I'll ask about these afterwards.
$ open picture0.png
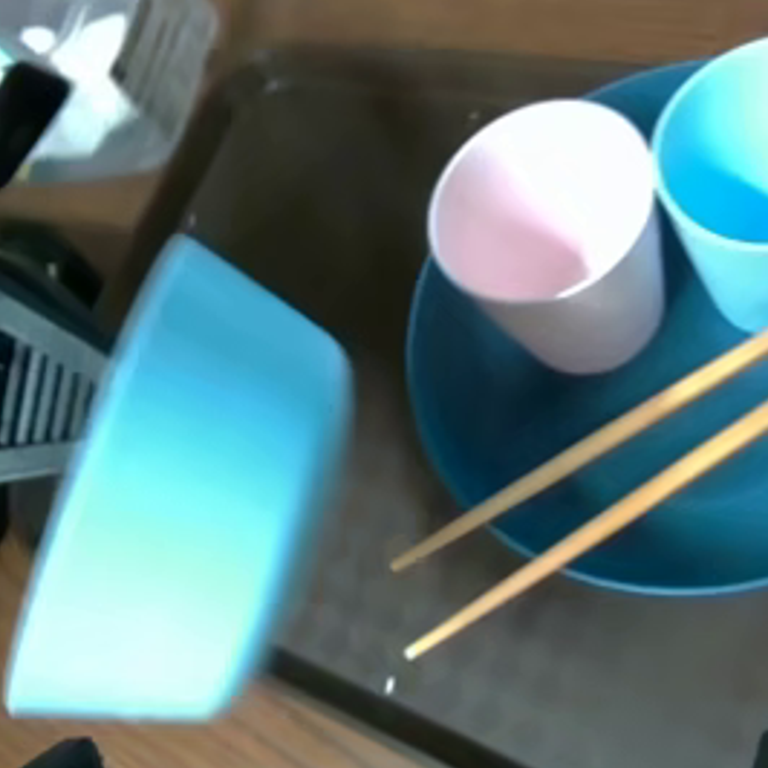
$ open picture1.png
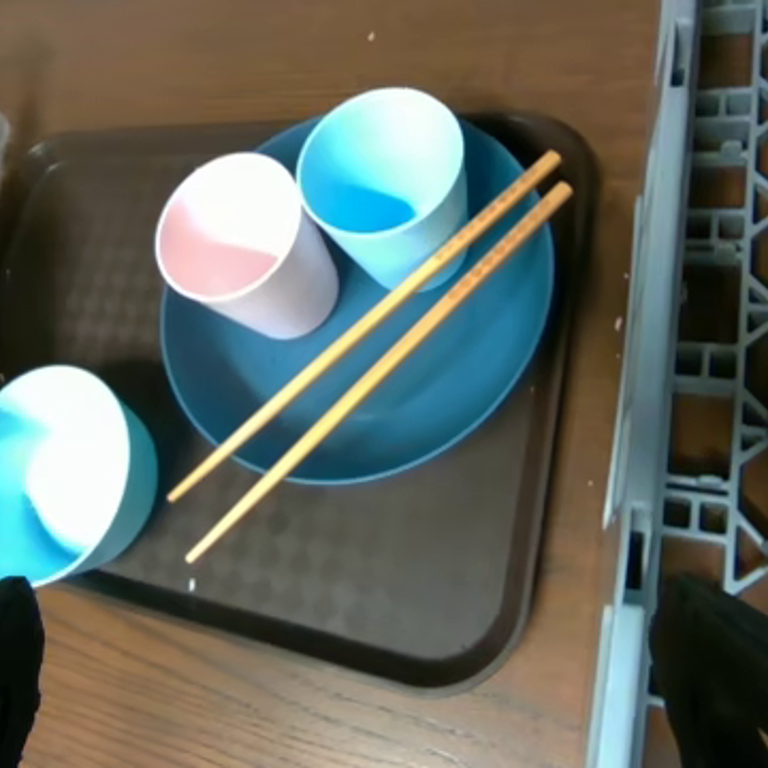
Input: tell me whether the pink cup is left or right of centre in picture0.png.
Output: right
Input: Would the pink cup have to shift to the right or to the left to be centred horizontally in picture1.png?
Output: right
